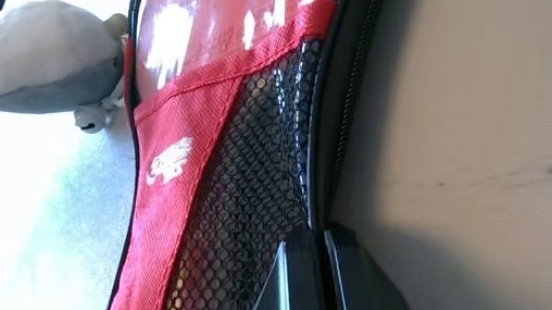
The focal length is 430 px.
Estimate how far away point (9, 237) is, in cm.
33.4
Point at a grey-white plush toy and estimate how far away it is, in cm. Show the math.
Location: (49, 58)
Endpoints: (38, 112), (61, 2)
Size in the image = √((61 − 38)² + (112 − 2)²) = 112 px
Real size ≈ 6.2 cm
Distance from the camera = focal length × real size / size in the image = 430 × 6.2 / 112 = 23.8 cm
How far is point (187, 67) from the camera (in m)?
0.191
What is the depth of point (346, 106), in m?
0.133
